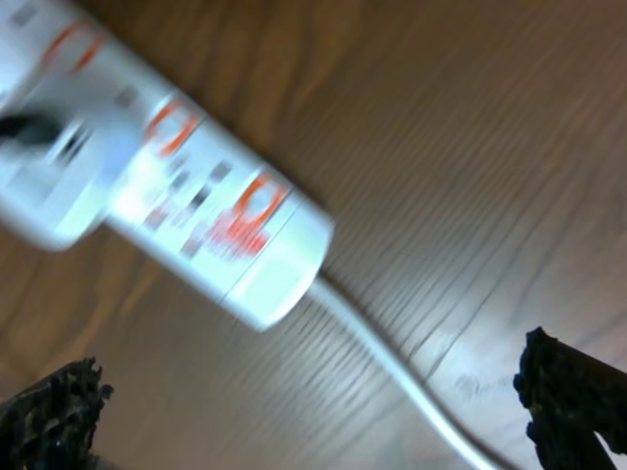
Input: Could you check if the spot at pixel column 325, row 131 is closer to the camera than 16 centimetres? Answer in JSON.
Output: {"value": false}
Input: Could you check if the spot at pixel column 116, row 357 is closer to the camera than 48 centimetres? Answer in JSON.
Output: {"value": true}
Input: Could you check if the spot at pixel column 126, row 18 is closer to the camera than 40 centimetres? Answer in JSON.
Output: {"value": true}
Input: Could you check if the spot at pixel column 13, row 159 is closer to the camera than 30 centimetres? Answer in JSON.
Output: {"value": true}
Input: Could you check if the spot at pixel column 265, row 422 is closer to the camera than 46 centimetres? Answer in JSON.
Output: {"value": true}
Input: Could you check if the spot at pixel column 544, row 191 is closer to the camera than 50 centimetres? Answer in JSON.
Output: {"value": true}
